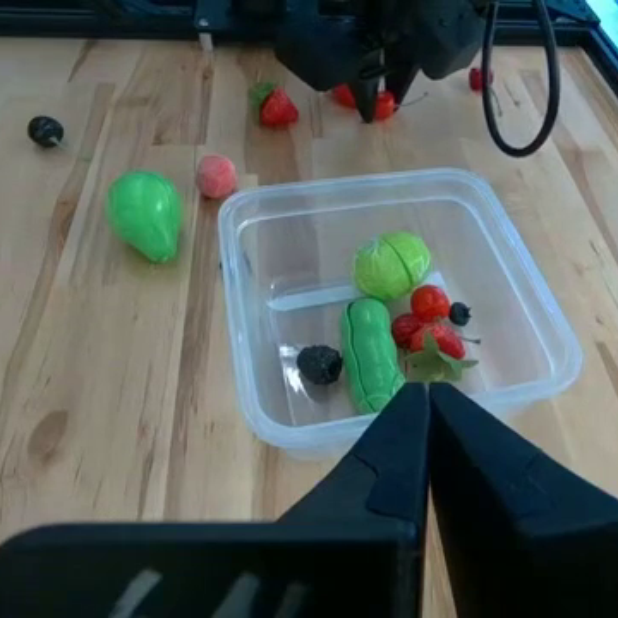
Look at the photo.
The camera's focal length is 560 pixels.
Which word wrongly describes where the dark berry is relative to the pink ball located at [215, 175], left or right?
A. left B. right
A.
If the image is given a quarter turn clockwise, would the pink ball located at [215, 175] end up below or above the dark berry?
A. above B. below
A.
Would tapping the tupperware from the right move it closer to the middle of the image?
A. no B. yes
B.
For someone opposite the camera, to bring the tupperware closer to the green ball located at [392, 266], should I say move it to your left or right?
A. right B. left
A.
